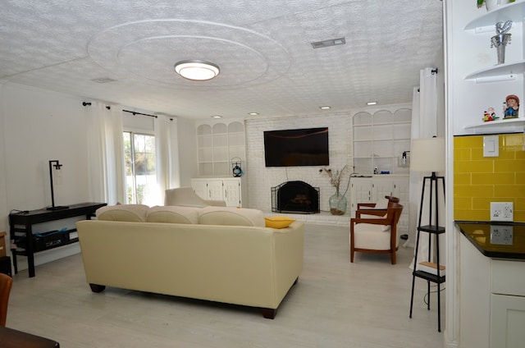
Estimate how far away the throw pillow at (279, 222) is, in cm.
305.4
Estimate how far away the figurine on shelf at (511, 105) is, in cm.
192.2
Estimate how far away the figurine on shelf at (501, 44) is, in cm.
186.7
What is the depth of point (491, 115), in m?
1.970
